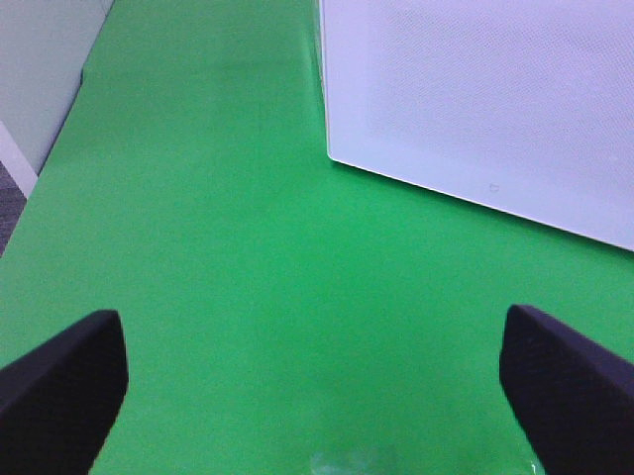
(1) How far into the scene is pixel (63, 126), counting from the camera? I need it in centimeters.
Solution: 64.2 cm
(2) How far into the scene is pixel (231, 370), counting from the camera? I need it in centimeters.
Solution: 40.0 cm
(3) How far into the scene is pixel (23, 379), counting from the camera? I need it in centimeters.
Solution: 8.5 cm
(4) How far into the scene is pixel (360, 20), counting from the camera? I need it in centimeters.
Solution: 39.8 cm
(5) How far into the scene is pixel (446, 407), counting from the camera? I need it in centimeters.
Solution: 36.8 cm
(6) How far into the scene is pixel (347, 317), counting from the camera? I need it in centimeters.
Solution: 42.6 cm
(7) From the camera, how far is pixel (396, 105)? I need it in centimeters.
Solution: 43.0 cm
